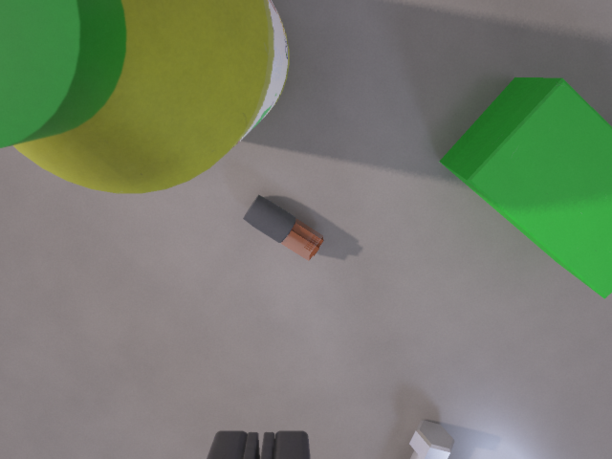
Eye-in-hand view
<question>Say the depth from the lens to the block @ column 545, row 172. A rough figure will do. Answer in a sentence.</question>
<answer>The depth of the block @ column 545, row 172 is 16 cm.</answer>
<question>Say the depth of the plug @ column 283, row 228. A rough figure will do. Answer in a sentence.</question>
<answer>The depth of the plug @ column 283, row 228 is 19 cm.</answer>
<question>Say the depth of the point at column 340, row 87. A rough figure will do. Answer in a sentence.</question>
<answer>The depth of the point at column 340, row 87 is 19 cm.</answer>
